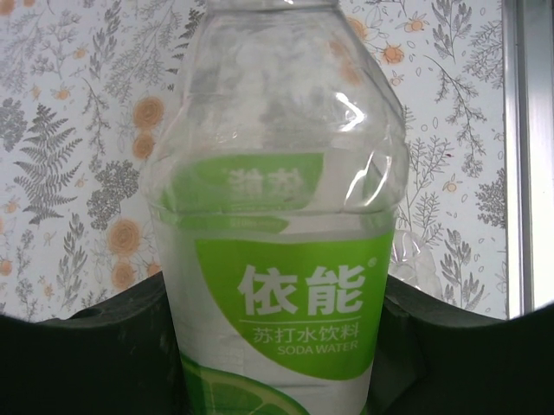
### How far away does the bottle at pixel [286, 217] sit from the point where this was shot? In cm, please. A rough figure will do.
Maybe 6 cm.

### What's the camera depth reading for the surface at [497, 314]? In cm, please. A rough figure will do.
The depth is 29 cm.

